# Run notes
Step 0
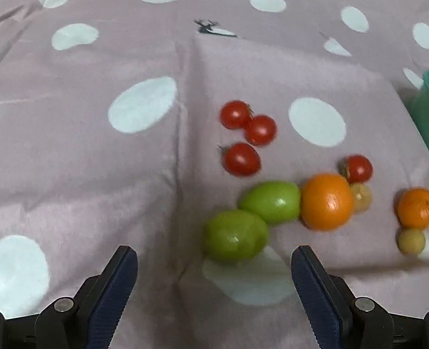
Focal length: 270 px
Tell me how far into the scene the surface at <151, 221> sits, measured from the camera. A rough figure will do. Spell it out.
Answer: Seventeen centimetres
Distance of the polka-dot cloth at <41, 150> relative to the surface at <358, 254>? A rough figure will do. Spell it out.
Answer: Twenty-nine centimetres
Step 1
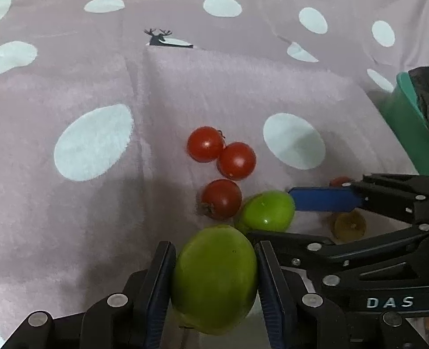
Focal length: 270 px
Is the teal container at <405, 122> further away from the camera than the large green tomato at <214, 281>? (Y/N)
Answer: Y
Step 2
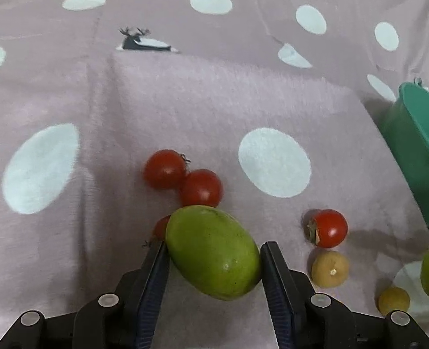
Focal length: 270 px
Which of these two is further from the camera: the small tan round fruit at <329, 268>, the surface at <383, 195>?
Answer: The surface at <383, 195>
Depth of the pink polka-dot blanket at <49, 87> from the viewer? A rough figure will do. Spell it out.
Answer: Twenty centimetres
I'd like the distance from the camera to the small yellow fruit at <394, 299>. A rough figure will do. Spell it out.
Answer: Sixteen centimetres
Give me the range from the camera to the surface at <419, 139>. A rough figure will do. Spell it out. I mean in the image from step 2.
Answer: Twenty-one centimetres
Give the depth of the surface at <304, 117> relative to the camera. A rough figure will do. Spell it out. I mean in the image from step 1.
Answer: Twenty-eight centimetres
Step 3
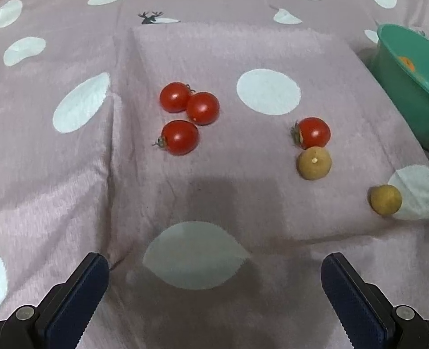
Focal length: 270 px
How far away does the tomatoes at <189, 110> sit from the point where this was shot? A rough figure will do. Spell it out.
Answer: Twenty-three centimetres
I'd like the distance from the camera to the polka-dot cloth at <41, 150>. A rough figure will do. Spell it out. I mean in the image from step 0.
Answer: Twenty-one centimetres
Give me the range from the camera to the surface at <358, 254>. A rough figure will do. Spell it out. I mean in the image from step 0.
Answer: Twenty centimetres
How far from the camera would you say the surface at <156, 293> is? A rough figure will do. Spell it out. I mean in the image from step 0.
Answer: Fourteen centimetres
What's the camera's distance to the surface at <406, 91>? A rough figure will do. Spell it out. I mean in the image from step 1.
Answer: Twenty-five centimetres
